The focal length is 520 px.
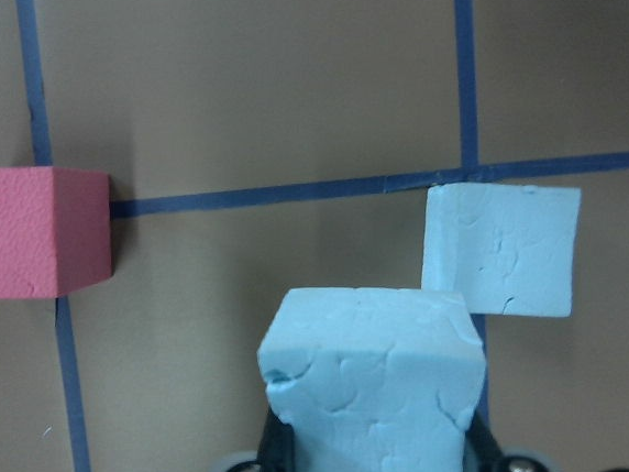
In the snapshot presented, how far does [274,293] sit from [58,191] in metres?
0.125

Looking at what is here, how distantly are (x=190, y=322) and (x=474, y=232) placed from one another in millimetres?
173

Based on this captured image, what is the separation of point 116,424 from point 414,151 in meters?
0.245

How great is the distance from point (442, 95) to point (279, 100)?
0.297ft

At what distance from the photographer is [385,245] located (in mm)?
298

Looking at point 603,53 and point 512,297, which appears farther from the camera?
point 603,53

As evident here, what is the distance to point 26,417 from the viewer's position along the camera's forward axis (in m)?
0.324

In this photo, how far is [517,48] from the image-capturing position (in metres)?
0.279

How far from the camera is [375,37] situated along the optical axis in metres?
0.281

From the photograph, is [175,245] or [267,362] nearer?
[267,362]

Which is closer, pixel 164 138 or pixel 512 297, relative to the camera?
pixel 512 297

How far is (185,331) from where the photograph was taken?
0.310 m

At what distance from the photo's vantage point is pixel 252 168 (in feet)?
0.962

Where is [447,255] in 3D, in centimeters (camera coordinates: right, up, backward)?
(6.3, -0.9, -24.2)

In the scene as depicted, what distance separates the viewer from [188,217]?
0.299 m

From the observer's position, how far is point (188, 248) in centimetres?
30.2

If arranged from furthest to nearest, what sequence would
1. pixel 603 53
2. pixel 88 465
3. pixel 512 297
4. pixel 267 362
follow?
pixel 88 465 → pixel 603 53 → pixel 512 297 → pixel 267 362

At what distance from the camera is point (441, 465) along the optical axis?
134 mm

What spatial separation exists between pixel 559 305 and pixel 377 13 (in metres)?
0.178

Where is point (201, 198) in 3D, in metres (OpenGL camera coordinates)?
(-0.064, 0.021, -0.297)

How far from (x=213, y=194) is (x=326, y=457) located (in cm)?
18.9

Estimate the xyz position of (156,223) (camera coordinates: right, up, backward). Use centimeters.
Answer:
(-9.1, 0.7, -30.0)

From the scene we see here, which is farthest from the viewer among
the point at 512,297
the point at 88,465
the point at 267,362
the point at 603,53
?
the point at 88,465
